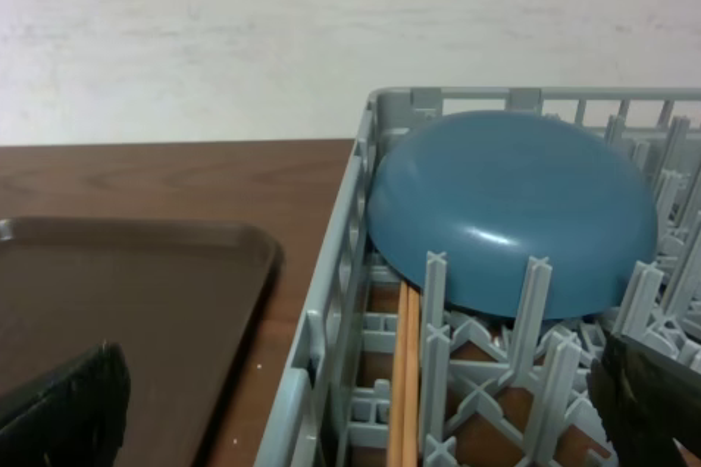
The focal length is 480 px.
Is the width of the blue dish at (506, 187) shorter than 11 centimeters? (Y/N) -> N
Is the brown serving tray at (36, 288) to the right of the blue dish at (506, 187) or to the left of it, in the image? -> left
vertically in the picture, does the blue dish at (506, 187) go down or up to reach the brown serving tray at (36, 288)? -> down
